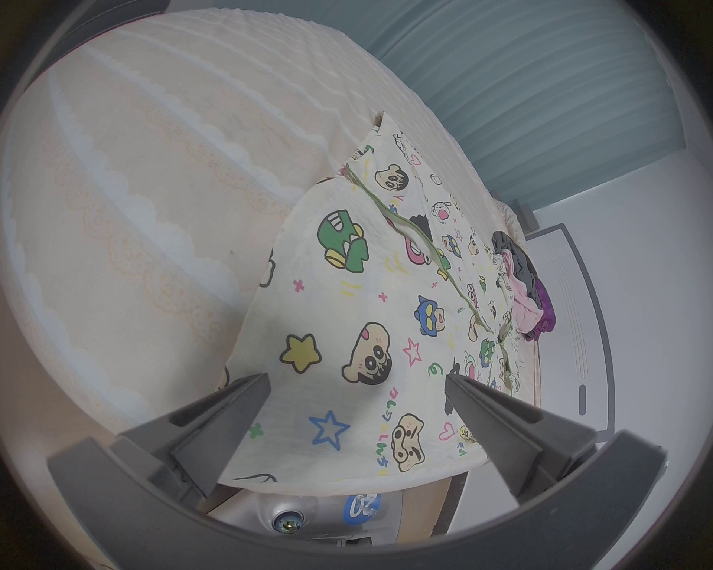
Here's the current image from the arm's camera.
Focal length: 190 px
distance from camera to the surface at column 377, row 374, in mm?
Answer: About 126 mm from the camera.
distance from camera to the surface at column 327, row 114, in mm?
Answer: About 183 mm from the camera.
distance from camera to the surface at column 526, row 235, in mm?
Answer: About 1239 mm from the camera.
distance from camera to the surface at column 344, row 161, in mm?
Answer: About 176 mm from the camera.
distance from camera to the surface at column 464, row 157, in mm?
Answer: About 825 mm from the camera.
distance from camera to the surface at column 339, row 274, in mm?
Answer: About 129 mm from the camera.
